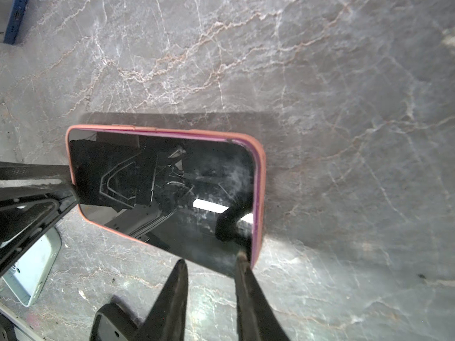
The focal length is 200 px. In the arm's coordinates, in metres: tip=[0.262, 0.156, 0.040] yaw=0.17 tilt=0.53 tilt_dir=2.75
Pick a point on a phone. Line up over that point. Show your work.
Phone: at (172, 188)
Where the gripper would land: (221, 250)
Gap right in the picture: about -0.031 m
Gap up in the picture: about 0.029 m
Picture right, in the arm's axes = (cos(yaw), sin(yaw)) = (cos(0.17), sin(0.17)) = (0.986, 0.169)
Picture up, in the arm's axes = (-sin(yaw), cos(yaw)) = (-0.169, 0.986)
Move = gap right * picture right + gap up * picture up = -0.031 * (0.986, 0.169) + 0.029 * (-0.169, 0.986) = (-0.035, 0.023) m
Target = tip + move = (0.262, 0.156) + (-0.035, 0.023) = (0.227, 0.179) m
Length of the move = sqrt((-0.035)^2 + 0.023^2) = 0.042 m
Lined up already (within 0.02 m)? 0.042 >= 0.02, so no
